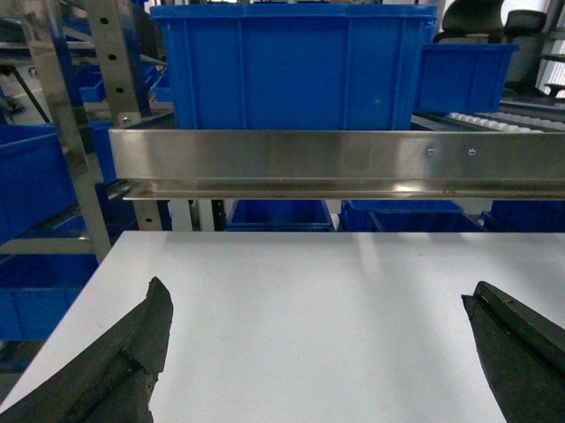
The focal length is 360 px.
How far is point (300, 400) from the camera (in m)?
0.34
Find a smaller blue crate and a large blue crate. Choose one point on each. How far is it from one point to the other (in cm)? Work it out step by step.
Smaller blue crate: at (252, 215), depth: about 159.8 cm
Large blue crate: at (253, 66), depth: about 46.2 cm
Gap in the image plane: about 22.5 cm
Depth gap = 159.8 - 46.2 = 113.6 cm
Distance = sqrt(gap in the image plane^2 + depth gap^2) = sqrt(22.5^2 + 113.6^2) = 115.8 cm
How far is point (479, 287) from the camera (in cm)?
10.3
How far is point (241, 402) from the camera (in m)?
0.34
